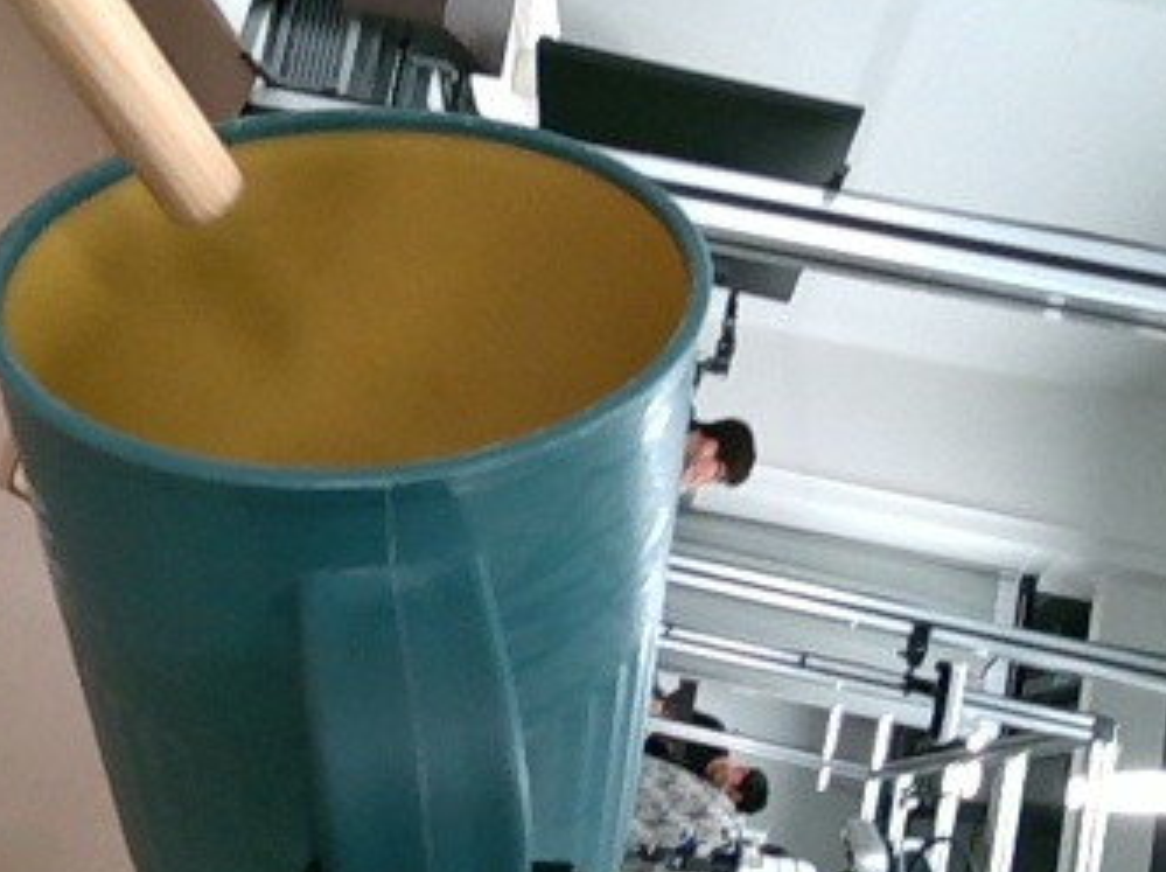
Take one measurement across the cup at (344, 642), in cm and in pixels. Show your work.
Actual size ~ 6.7 cm
Edges: (93, 715), (665, 549)
Size in the image = sqrt((665 - 93)**2 + (715 - 549)**2) = 596 px
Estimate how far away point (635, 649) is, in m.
0.152
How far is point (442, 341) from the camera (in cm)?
18.9
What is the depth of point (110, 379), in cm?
16.4
